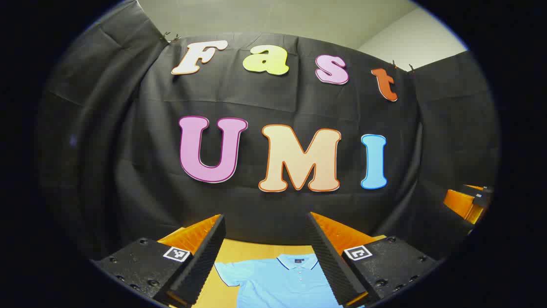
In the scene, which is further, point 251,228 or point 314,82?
point 314,82

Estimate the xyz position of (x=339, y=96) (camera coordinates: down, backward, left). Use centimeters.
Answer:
(-31.0, -66.1, -31.9)

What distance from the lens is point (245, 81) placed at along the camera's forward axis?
66.9 centimetres

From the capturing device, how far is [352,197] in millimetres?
610

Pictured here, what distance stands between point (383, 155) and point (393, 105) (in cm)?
33.5

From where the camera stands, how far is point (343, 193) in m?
0.609

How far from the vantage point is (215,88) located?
2.143ft

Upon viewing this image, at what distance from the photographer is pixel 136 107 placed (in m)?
0.576

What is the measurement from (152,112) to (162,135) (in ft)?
0.536

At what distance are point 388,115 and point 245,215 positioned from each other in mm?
878

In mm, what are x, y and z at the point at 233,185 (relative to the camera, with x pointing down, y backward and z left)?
(144, -597, 155)

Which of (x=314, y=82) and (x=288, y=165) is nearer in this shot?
(x=288, y=165)

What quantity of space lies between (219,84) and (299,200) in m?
0.703

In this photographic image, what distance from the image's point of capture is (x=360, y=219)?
0.613 meters

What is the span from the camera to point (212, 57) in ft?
2.306

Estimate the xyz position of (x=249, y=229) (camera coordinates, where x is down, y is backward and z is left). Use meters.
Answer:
(0.372, -0.602, 0.101)

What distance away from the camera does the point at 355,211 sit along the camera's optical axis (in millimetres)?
610

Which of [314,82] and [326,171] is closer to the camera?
[326,171]

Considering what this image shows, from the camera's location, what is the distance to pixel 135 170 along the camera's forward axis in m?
0.560

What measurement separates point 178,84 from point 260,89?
45.6 centimetres

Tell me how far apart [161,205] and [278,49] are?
3.742ft
